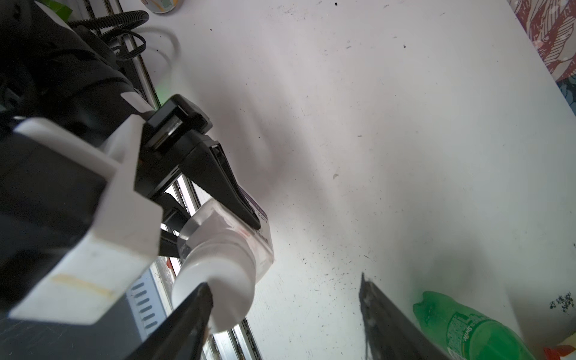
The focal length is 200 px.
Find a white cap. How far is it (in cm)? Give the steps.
Position in the image: (219, 264)
Endpoints: (184, 261), (250, 306)
Span in the image = sqrt((250 - 184)^2 + (306 - 261)^2) = 80 px
Actual span: about 3.8 cm
Distance from the camera = focal length * actual span / span in the image = 200 * 3.8 / 80 = 9.5 cm
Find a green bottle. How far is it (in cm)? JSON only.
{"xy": [472, 336], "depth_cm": 23.0}
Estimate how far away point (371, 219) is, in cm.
33.5
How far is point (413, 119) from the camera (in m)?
0.364
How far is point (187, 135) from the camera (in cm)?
14.1
